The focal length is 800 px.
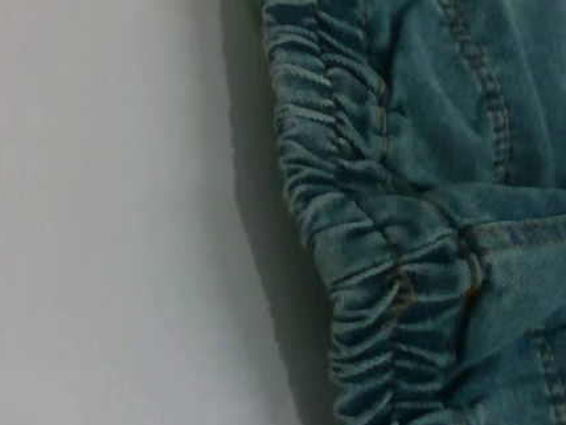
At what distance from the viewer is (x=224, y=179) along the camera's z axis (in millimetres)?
243

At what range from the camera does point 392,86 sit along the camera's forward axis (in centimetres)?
27.1

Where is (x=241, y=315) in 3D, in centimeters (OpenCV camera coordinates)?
(-1.2, 3.0, 23.1)

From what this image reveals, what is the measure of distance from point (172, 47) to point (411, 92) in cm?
8.3

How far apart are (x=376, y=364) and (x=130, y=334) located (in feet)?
0.23

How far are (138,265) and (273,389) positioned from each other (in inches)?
2.09

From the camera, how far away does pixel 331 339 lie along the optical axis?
249 mm

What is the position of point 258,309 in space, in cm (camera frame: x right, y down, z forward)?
(-0.7, 2.8, 23.6)

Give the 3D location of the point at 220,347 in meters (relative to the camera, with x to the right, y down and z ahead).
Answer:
(-0.017, 0.038, 0.224)

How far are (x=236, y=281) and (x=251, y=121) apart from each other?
0.05 m

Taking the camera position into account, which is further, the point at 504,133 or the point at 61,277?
the point at 504,133

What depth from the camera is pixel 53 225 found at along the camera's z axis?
20.5 centimetres

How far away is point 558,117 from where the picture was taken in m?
0.35

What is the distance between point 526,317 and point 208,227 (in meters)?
0.11

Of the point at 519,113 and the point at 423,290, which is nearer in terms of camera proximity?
the point at 423,290

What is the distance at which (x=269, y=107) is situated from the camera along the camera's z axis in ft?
0.87

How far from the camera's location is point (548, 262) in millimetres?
267

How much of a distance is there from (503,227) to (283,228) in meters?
0.07

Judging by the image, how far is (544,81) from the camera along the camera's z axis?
0.35m

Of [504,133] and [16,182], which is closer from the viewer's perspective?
[16,182]

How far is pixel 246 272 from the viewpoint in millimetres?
237
